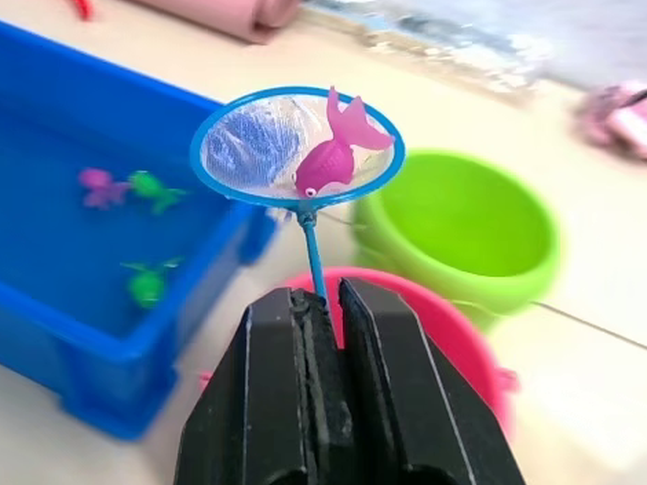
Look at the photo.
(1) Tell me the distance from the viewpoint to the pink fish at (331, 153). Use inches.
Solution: 7.2
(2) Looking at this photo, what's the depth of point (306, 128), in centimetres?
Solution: 18.9
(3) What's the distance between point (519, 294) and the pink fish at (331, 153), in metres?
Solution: 0.144
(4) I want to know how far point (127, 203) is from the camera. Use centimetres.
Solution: 35.9
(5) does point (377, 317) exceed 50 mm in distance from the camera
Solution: Yes
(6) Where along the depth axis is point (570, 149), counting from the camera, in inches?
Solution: 23.5
